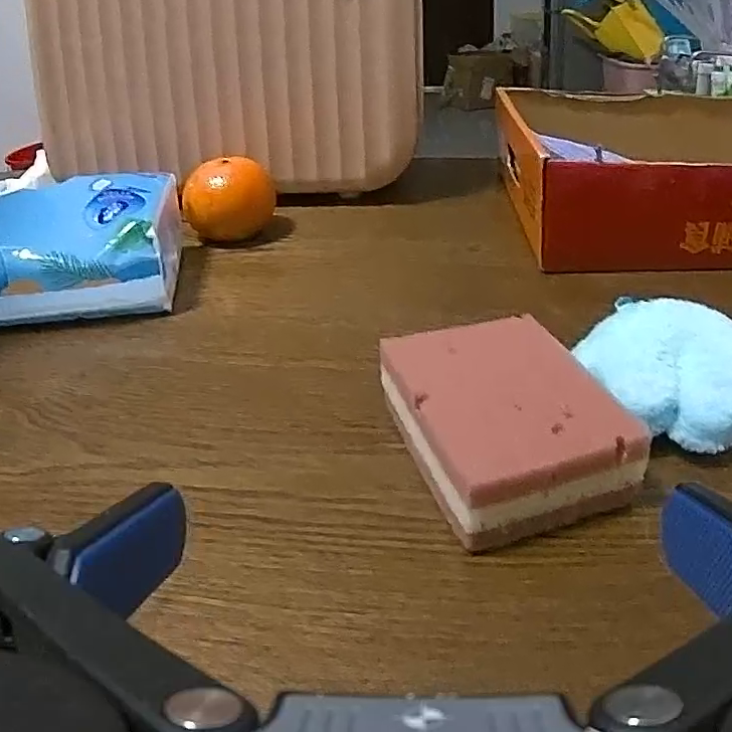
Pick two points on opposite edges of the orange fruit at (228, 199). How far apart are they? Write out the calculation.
Physical size ≈ 5.8 cm
Endpoints: (228, 157), (228, 242)
Apparent size = 242 - 157 = 85 px
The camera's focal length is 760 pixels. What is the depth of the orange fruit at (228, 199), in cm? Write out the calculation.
Depth = focal length * physical size / apparent size = 760 * 5.8 / 85 = 51.9 cm
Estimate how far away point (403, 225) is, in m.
0.52
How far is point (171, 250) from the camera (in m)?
0.44
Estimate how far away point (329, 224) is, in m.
0.53
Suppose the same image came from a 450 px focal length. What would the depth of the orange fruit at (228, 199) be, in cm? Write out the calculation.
Depth = focal length * physical size / apparent size = 450 * 5.8 / 85 = 30.7 cm
